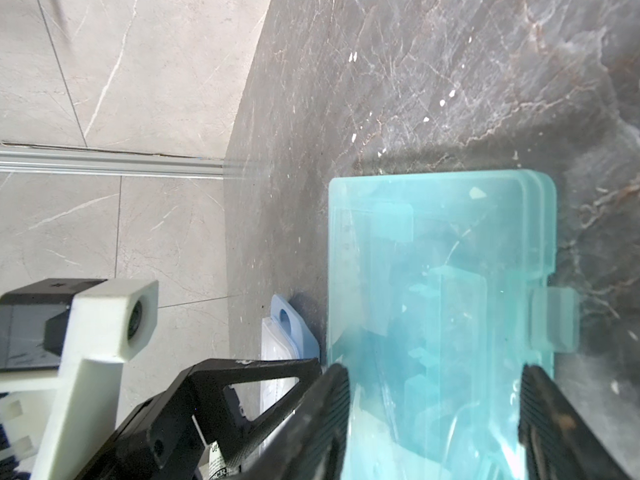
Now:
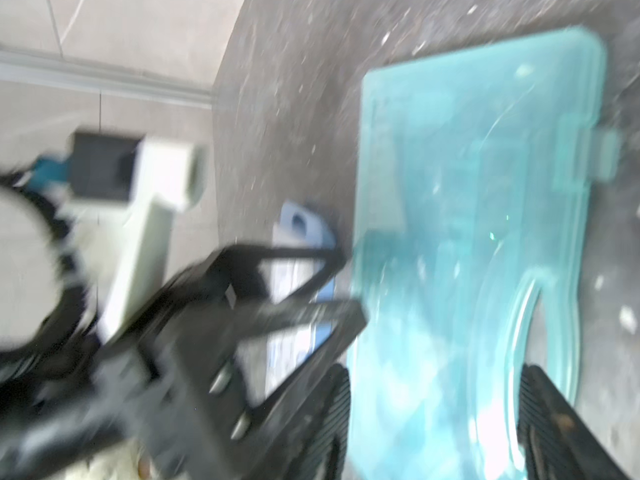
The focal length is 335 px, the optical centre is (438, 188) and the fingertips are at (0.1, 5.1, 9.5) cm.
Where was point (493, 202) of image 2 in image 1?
[457, 339]
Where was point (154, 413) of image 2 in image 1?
out of view
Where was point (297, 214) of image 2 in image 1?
[283, 310]
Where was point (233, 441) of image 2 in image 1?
out of view
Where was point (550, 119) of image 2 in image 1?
[507, 253]
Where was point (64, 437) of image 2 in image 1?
out of view
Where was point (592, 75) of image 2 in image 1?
[541, 220]
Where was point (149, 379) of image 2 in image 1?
out of view
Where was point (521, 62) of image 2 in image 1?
[473, 185]
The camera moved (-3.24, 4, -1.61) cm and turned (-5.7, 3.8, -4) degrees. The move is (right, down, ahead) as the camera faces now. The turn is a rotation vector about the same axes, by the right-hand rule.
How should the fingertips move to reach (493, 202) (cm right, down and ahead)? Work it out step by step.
In image 1: (457, 339)
Lens distortion: small, but non-square pixels can throw off triangulation
Depth by eye ≈ 16.9 cm
Right of the camera = (x - centre x) × depth / focal length = (493 - 438) × 16.9 / 335 = 2.8 cm
Down from the camera = (y - centre y) × depth / focal length = (202 - 188) × 16.9 / 335 = 0.7 cm
Offset = (right, down, depth) - fingertips = (2.8, 0.7, 16.9) - (0.1, 5.1, 9.5) = (2.7, -4.4, 7.4) cm
Between the fingers? no
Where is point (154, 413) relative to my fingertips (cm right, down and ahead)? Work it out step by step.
In image 1: out of view, so can't triangulate
Depth by eye ≈ 12.9 cm
Right of the camera ≈ -11.0 cm
Down from the camera ≈ 8.1 cm
Offset = (right, down, depth) - fingertips = (-11.0, 8.1, 12.9) - (0.1, 5.1, 9.5) = (-11.1, 3.0, 3.4) cm
Between the fingers? no
